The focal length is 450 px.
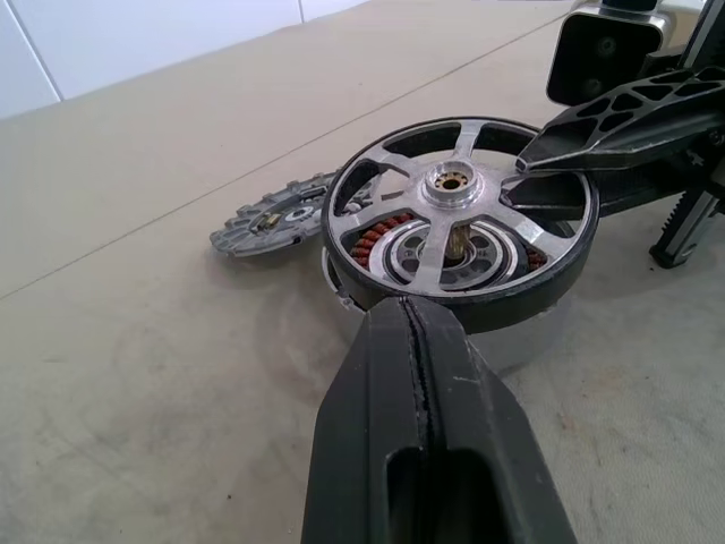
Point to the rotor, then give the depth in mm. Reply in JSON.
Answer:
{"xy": [458, 221], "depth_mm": 135}

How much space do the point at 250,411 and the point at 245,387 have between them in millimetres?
11

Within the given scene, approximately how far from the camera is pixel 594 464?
0.137 metres

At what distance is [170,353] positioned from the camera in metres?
0.181

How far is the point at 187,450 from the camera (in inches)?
5.93

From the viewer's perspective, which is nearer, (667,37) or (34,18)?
(667,37)

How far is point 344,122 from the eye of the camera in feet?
1.073

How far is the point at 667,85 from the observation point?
13.2 centimetres

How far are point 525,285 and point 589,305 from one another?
78 millimetres

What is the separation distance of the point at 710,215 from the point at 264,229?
180 millimetres

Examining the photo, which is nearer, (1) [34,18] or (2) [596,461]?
(2) [596,461]

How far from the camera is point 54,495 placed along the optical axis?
0.469 ft

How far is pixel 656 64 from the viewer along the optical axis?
15.7 cm

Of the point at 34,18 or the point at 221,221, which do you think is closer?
the point at 221,221

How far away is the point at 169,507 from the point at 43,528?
39 mm

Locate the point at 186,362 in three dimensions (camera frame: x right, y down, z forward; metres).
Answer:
(-0.069, 0.034, 0.177)

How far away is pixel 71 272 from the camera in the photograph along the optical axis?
0.751 feet

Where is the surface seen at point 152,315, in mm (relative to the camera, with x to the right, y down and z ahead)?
(-92, 17, 198)
